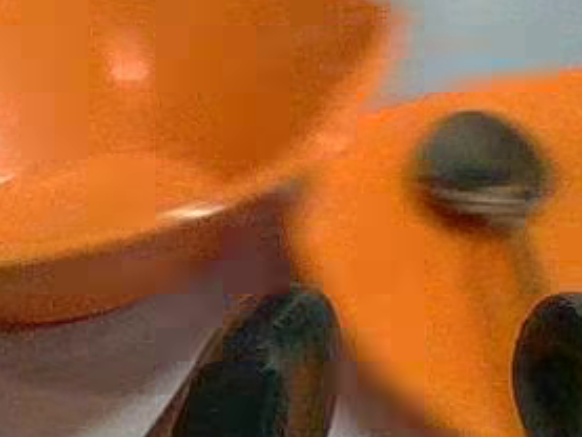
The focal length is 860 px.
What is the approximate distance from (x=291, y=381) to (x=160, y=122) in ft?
0.759

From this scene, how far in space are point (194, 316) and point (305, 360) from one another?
14.9 cm

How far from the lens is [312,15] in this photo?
0.890 ft

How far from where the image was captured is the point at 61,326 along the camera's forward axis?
0.228 meters

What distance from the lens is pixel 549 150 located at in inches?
10.79

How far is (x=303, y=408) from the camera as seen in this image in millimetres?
77

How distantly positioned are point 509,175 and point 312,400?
19.1 centimetres

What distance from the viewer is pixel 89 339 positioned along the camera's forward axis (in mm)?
223

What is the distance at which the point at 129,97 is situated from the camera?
0.990 ft

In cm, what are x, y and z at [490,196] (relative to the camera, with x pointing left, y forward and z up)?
(-5.9, 25.1, 0.6)

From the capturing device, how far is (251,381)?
0.075 meters

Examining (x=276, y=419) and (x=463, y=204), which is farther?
(x=463, y=204)

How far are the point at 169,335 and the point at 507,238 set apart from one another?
9.8 centimetres

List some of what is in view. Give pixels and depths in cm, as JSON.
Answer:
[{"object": "spoon", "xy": [482, 167], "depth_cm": 26.2}]

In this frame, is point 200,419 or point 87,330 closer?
point 200,419

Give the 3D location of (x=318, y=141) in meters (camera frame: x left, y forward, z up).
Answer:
(-0.007, 0.200, 0.018)

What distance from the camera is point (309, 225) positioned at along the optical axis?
0.233m
